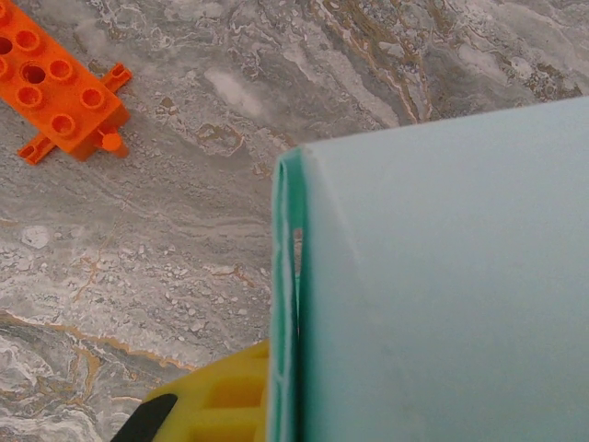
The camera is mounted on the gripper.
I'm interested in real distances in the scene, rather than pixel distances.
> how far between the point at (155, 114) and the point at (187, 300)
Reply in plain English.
Taking depth into account, the point at (155, 114) and the point at (187, 300) are 0.092 metres apart.
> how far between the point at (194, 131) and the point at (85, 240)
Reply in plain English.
Taking depth into account, the point at (194, 131) and the point at (85, 240) are 0.073 metres apart.
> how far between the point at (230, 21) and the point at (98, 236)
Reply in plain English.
Taking depth into account, the point at (230, 21) and the point at (98, 236) are 0.127 metres apart.
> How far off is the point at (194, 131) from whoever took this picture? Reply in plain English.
The camera sees the point at (194, 131) at a depth of 0.180 metres.
